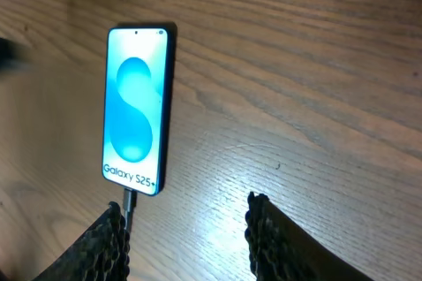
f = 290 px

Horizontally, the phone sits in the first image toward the left.
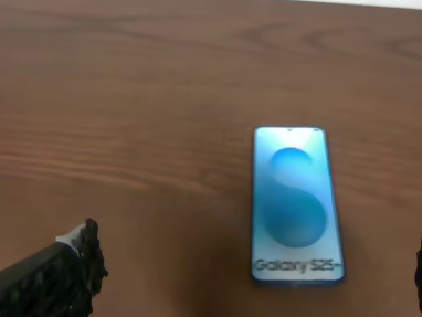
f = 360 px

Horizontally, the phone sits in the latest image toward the right.
